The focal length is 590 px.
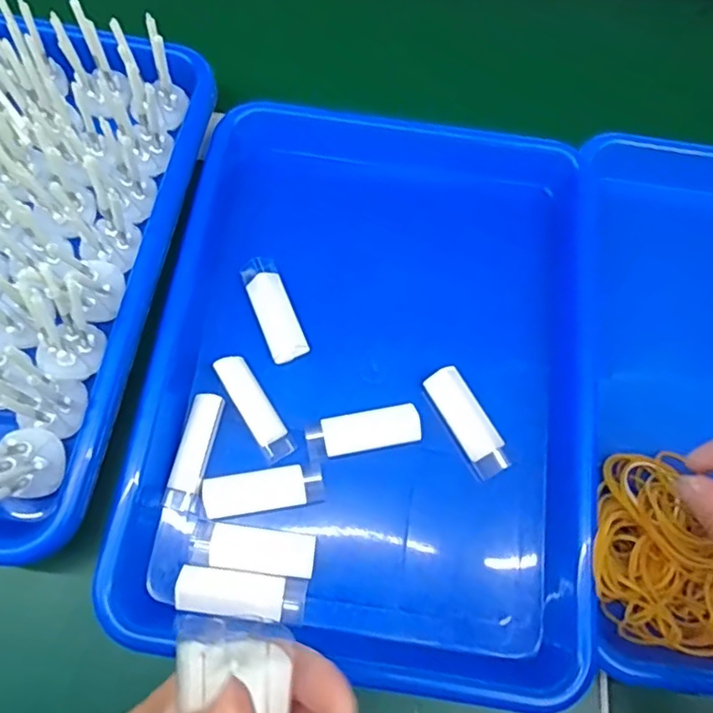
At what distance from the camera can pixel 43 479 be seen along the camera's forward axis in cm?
30.9

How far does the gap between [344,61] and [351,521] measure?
1.969 m

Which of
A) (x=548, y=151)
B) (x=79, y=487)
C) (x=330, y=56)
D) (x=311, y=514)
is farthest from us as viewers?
(x=330, y=56)

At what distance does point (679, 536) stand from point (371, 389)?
0.184 m

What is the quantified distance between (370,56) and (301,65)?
240 millimetres

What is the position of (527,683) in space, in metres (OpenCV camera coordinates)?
(0.084, 0.161, 0.295)

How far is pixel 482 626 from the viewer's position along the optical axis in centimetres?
31.5

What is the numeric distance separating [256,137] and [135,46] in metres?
0.093

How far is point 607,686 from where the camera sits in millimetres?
316

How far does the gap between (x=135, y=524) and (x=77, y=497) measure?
1.27 inches

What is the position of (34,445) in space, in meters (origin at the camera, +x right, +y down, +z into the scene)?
(-0.169, 0.047, 0.306)

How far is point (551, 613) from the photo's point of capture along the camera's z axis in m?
0.312

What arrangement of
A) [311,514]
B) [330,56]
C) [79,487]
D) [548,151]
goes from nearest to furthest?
[79,487], [311,514], [548,151], [330,56]

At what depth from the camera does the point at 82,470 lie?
0.299 m

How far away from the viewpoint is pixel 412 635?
0.314 meters

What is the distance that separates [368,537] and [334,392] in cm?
8.5

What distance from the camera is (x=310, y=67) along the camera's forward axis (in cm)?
204.0

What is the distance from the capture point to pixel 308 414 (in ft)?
1.137

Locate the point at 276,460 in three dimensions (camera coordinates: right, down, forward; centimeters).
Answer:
(-4.6, 6.0, 33.9)

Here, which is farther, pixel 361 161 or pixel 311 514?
pixel 361 161

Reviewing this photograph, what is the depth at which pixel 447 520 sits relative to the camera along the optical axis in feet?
1.103

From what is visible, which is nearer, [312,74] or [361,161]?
[361,161]
